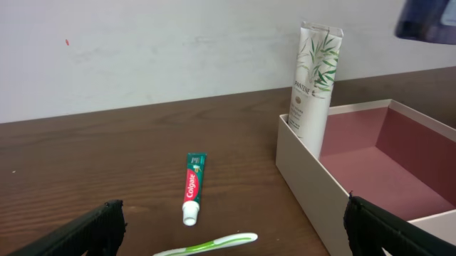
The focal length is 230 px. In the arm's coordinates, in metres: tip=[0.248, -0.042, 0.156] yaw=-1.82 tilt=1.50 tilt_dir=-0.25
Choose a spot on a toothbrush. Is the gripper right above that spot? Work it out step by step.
Toothbrush: pixel (236, 239)
Where the gripper would land: below the picture
Error right in the picture ≈ 0.006 m
Error up in the picture ≈ 0.098 m
Picture right, in the arm's axes = (cos(yaw), sin(yaw)) = (cos(-1.82), sin(-1.82)) = (-0.247, -0.969)
Picture up, in the arm's axes = (-sin(yaw), cos(yaw)) = (0.969, -0.247)
Move = error right · picture right + error up · picture up = 0.006 · (-0.247, -0.969) + 0.098 · (0.969, -0.247) = (0.093, -0.030) m
Target = tip + move = (0.248, -0.042) + (0.093, -0.030) = (0.341, -0.072) m
Length of the move = √(0.093² + (-0.030)²) = 0.098 m
Lined up (within 0.02 m)? 0.098 ≥ 0.02, so no
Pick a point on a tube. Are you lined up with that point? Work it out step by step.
Tube: pixel (320, 42)
Where the gripper would land: below the picture
Error right in the picture ≈ 0.099 m
Error up in the picture ≈ 0.196 m
Picture right, in the arm's axes = (cos(yaw), sin(yaw)) = (cos(-1.82), sin(-1.82)) = (-0.247, -0.969)
Picture up, in the arm's axes = (-sin(yaw), cos(yaw)) = (0.969, -0.247)
Move = error right · picture right + error up · picture up = 0.099 · (-0.247, -0.969) + 0.196 · (0.969, -0.247) = (0.165, -0.144) m
Target = tip + move = (0.248, -0.042) + (0.165, -0.144) = (0.413, -0.186) m
Length of the move = √(0.165² + (-0.144)²) = 0.219 m
Lined up (within 0.02 m)? 0.219 ≥ 0.02, so no
